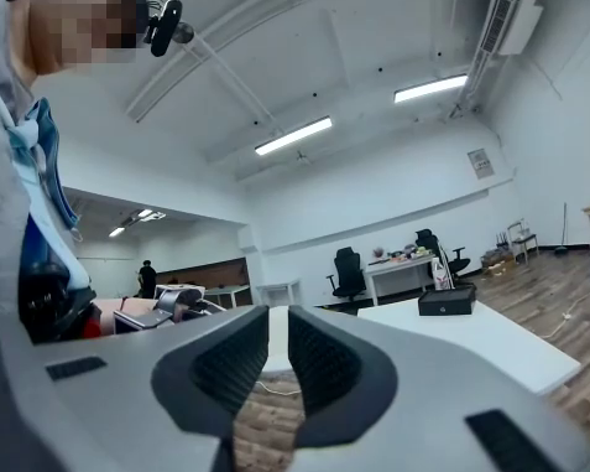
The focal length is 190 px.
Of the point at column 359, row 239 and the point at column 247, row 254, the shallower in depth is the point at column 359, row 239.
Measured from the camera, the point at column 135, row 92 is 4.6 feet away.
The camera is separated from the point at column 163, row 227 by 16.3 feet.
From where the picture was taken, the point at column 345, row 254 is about 11.1 feet away.
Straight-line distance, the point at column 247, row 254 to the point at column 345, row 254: 6.7 feet.
